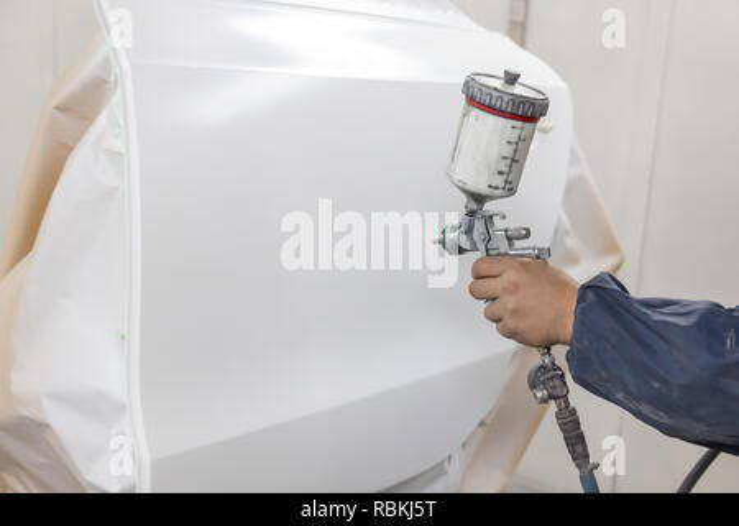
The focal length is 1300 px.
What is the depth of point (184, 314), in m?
1.22
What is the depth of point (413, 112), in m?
1.41
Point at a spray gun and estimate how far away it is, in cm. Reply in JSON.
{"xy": [480, 229], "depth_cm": 134.3}
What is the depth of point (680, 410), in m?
1.31
